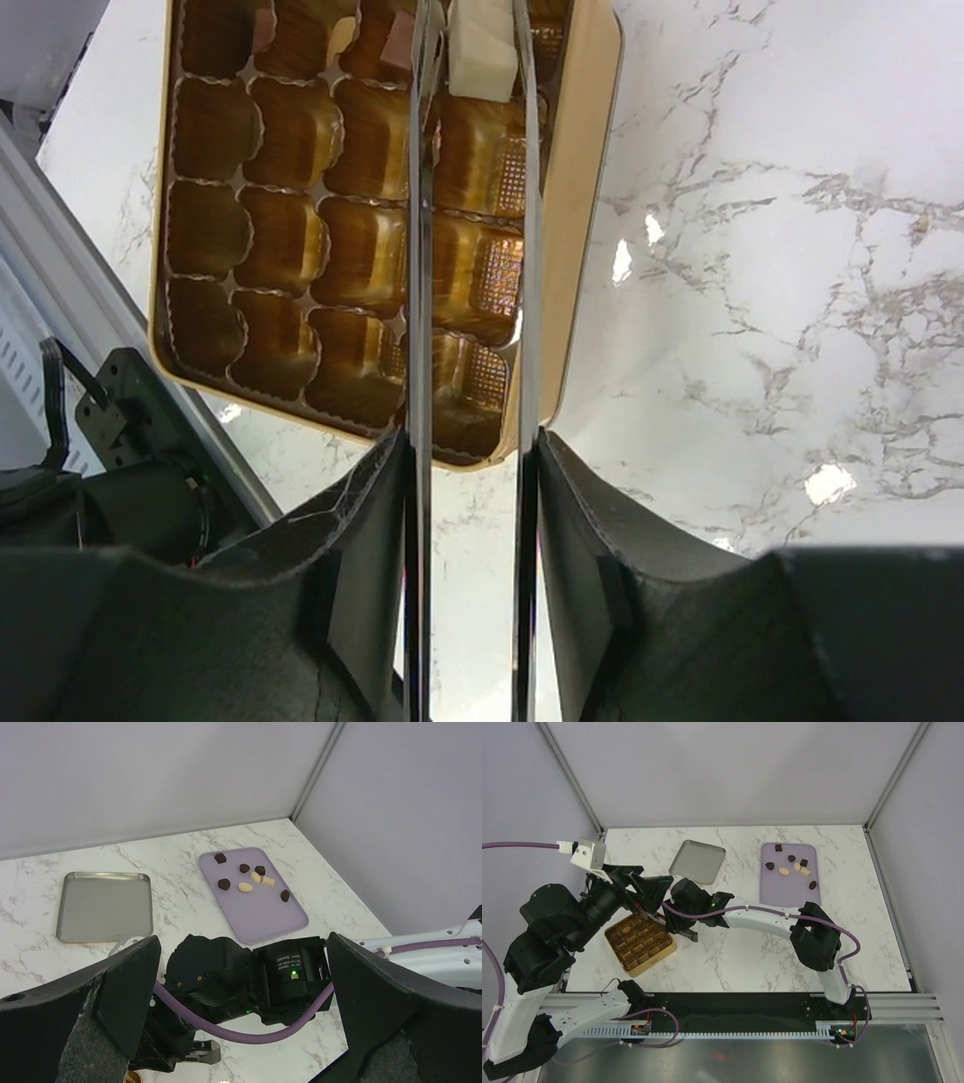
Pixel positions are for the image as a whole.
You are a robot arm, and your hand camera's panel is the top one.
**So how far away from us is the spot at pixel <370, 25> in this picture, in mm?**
219

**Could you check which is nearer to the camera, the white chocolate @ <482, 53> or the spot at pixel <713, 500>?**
white chocolate @ <482, 53>

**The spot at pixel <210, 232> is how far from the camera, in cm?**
27.0

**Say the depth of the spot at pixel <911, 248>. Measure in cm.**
19.4

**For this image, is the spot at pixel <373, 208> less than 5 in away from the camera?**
No.

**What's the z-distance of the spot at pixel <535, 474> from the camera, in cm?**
14.0

